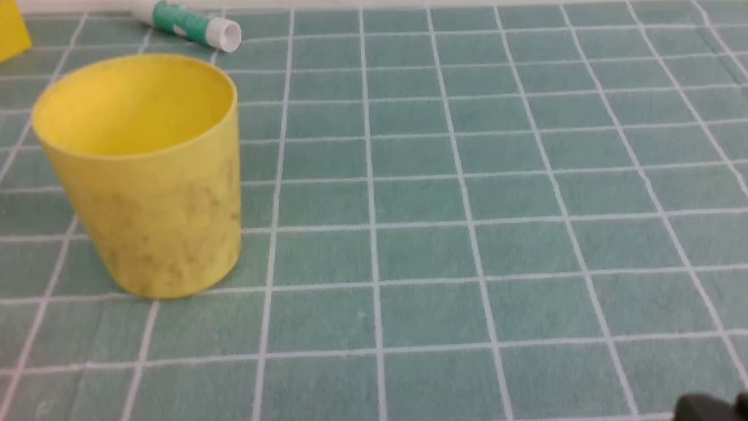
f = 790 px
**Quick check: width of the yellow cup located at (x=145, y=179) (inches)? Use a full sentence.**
For the yellow cup located at (x=145, y=179), the width is 2.7 in.

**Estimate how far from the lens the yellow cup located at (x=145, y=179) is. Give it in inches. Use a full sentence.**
The depth of the yellow cup located at (x=145, y=179) is 11.6 in.

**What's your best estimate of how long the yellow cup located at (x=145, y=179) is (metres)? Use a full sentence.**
The physical length of the yellow cup located at (x=145, y=179) comes to roughly 0.105 m.

